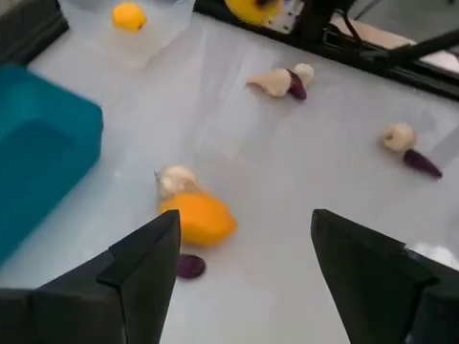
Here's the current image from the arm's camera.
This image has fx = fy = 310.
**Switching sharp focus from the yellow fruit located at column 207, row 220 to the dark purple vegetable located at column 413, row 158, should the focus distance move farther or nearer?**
farther

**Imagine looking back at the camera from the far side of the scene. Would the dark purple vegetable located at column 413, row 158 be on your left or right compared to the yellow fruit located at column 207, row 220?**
left

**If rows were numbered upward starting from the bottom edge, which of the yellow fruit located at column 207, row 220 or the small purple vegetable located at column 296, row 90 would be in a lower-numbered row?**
the yellow fruit

